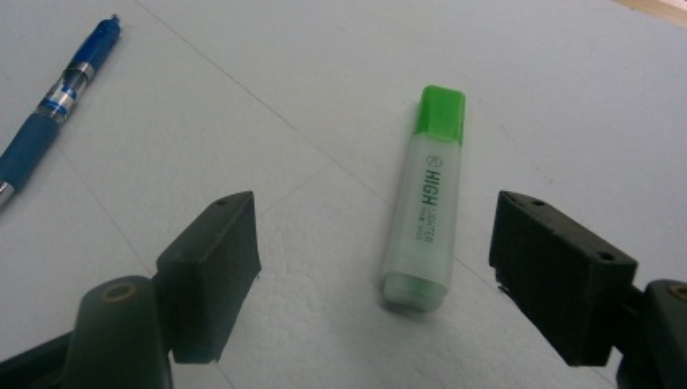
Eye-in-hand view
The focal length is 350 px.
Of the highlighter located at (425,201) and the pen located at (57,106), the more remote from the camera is the pen.
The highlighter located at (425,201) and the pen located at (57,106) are 18.2 centimetres apart.
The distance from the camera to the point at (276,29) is 23.8 centimetres.
